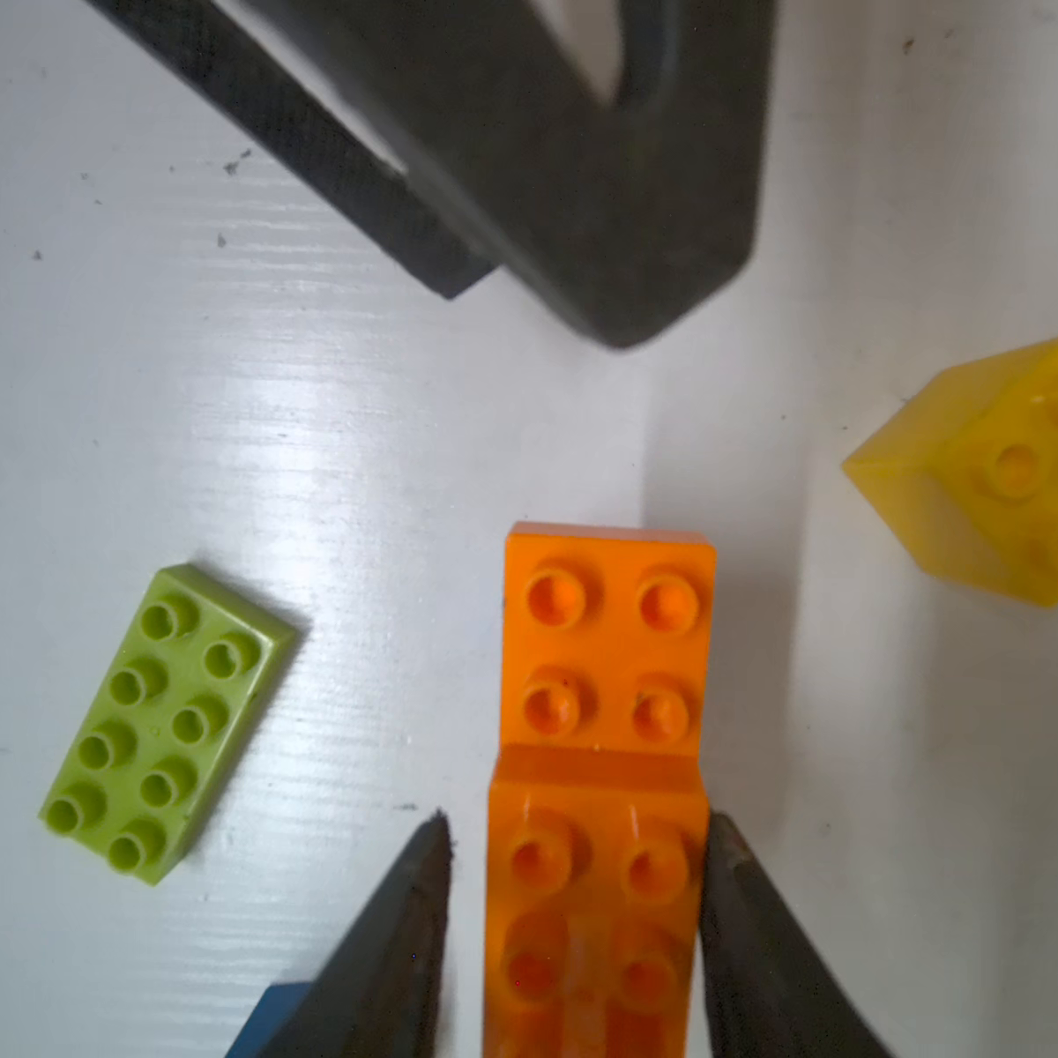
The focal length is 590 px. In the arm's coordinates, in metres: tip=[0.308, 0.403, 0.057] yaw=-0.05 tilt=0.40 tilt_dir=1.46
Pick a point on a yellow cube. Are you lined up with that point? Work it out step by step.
Yellow cube: pixel (1022, 466)
Spot straight below the gripper: (561, 860)
Offset right in the image ≈ 0.075 m
Offset up in the image ≈ 0.059 m
Image right, in the arm's axes = (cos(yaw), sin(yaw)) = (cos(-0.05), sin(-0.05)) = (0.999, -0.050)
Image up, in the arm's axes = (-sin(yaw), cos(yaw)) = (0.050, 0.999)
Move = offset right * image right + offset up * image up = 0.075 * (0.999, -0.050) + 0.059 * (0.050, 0.999) = (0.078, 0.055) m
Goal = tip + move = (0.308, 0.403) + (0.078, 0.055) = (0.386, 0.458) m
Length of the move = sqrt(0.078^2 + 0.055^2) = 0.095 m
Lined up (within 0.02 m)? 0.095 >= 0.02, so no
